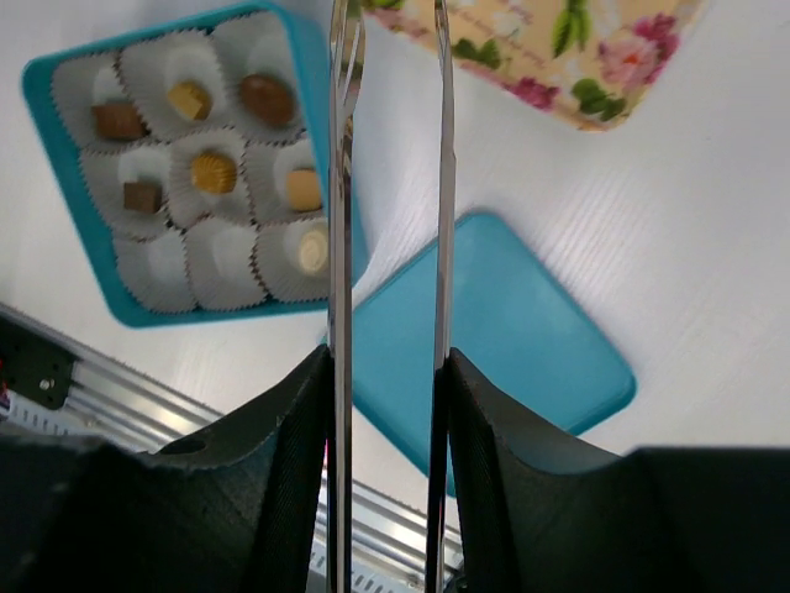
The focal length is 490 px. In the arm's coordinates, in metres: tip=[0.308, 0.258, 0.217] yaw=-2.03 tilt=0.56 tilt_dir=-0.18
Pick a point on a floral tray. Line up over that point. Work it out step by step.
Floral tray: at (583, 61)
Where the gripper would land: (441, 228)
Offset right in the picture ≈ 0.080 m
Offset up in the picture ≈ 0.104 m
Picture right, in the arm's axes = (cos(yaw), sin(yaw)) = (cos(-2.03), sin(-2.03)) = (-0.443, -0.896)
Picture up, in the arm's axes = (-sin(yaw), cos(yaw)) = (0.896, -0.443)
Move = offset right · picture right + offset up · picture up = 0.080 · (-0.443, -0.896) + 0.104 · (0.896, -0.443) = (0.058, -0.118) m
Target = tip + move = (0.308, 0.258) + (0.058, -0.118) = (0.366, 0.140) m
Distance to move = √(0.058² + (-0.118)²) = 0.131 m
Lined up to begin with (within 0.02 m)? 0.131 ≥ 0.02, so no
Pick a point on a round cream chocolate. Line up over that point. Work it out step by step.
Round cream chocolate: at (314, 246)
Where the gripper would land: (441, 228)
Offset right in the picture ≈ -0.089 m
Offset up in the picture ≈ -0.016 m
Picture right, in the arm's axes = (cos(yaw), sin(yaw)) = (cos(-2.03), sin(-2.03)) = (-0.443, -0.896)
Picture up, in the arm's axes = (-sin(yaw), cos(yaw)) = (0.896, -0.443)
Move = offset right · picture right + offset up · picture up = -0.089 · (-0.443, -0.896) + (-0.016) · (0.896, -0.443) = (0.025, 0.087) m
Target = tip + move = (0.308, 0.258) + (0.025, 0.087) = (0.333, 0.345) m
Distance to move = √(0.025² + 0.087²) = 0.091 m
Lined up to begin with (within 0.02 m)? 0.091 ≥ 0.02, so no
